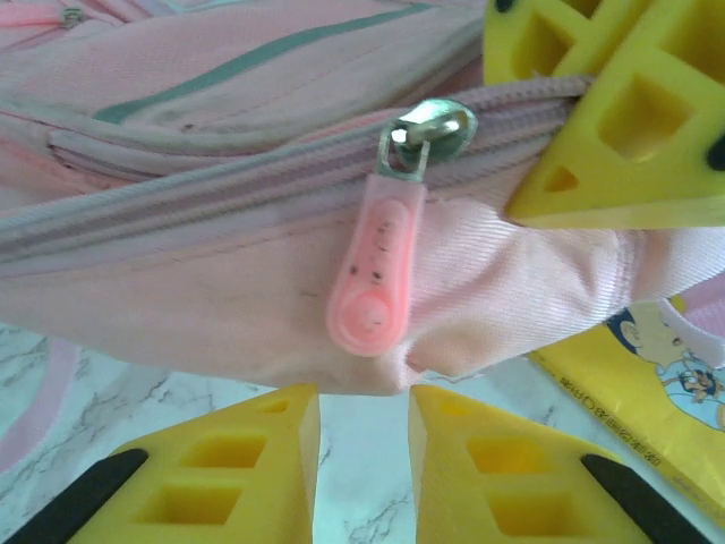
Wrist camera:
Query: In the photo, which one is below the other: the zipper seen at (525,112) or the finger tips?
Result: the finger tips
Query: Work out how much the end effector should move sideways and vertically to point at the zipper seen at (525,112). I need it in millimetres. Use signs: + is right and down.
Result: (25, -60)
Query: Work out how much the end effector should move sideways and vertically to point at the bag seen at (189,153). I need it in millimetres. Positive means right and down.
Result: (-42, -45)
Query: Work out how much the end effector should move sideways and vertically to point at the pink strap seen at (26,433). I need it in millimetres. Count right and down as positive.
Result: (-162, 98)
